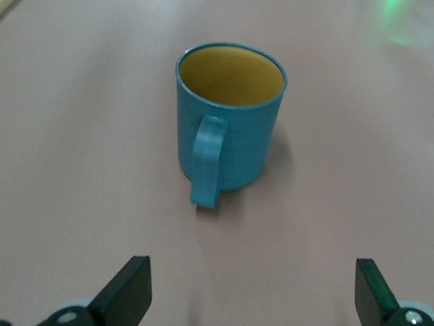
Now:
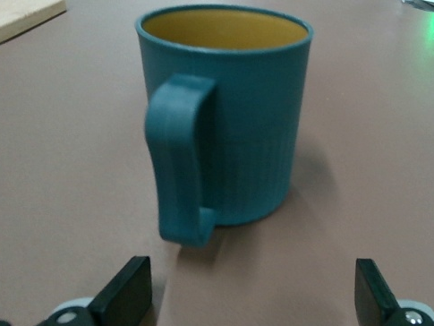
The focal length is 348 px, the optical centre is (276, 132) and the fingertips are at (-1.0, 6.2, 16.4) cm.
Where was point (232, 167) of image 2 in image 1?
[232, 162]
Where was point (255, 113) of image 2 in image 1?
[249, 135]
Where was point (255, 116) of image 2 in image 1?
[249, 136]
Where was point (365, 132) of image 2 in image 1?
[319, 119]
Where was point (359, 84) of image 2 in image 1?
[318, 70]
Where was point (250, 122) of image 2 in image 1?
[246, 139]
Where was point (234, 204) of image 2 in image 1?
[230, 180]
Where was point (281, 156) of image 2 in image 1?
[261, 152]
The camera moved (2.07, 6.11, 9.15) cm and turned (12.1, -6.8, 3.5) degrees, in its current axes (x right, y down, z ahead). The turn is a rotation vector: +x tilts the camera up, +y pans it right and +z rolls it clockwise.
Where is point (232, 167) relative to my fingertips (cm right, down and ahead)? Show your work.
Match in image 1: (232, 162)
Lens distortion: small
With the camera's turn undone = (232, 162) rotated by (-12.1, 6.8, -3.5) degrees = (277, 240)
Parallax in y = 240 - 167 = 73 px
Pixels from centre = 240 - 132 = 108 px
Depth = (focal length * move down - pixels from centre * move ahead) / parallax = (348 * 6.11 - 108 * 9.15) / 73 = (2126.28 - 988.2) / 73 = 1138.08 / 73 = 15.6 cm
Right of the camera = (x - centre x) * depth / focal length = (232 - 276) * 15.6 / 348 = -2.0 cm
Down from the camera = (y - centre y) * depth / focal length = (167 - 132) * 15.6 / 348 = 1.6 cm
From the fingertips = (right, down, depth) - fingertips = (-2.0, 1.6, 15.6) - (-1.0, 6.2, 16.4) = (-1.0, -4.6, -0.8) cm
Is that point where the fingertips would close? no
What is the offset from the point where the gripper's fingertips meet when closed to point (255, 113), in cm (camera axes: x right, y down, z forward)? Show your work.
Match in image 1: (249, 135)
Lens distortion: small
With the camera's turn undone = (249, 135) rotated by (-12.1, 6.8, -3.5) degrees = (293, 210)
Parallax in y = 210 - 113 = 97 px
Pixels from centre = 210 - 132 = 78 px
Depth = (focal length * move down - pixels from centre * move ahead) / parallax = (348 * 6.11 - 78 * 9.15) / 97 = (2126.28 - 713.7) / 97 = 1412.58 / 97 = 14.6 cm
Right of the camera = (x - centre x) * depth / focal length = (255 - 276) * 14.6 / 348 = -0.9 cm
Down from the camera = (y - centre y) * depth / focal length = (113 - 132) * 14.6 / 348 = -0.8 cm
From the fingertips = (right, down, depth) - fingertips = (-0.9, -0.8, 14.6) - (-1.0, 6.2, 16.4) = (0.1, -7.0, -1.8) cm
Is that point where the fingertips would close? no
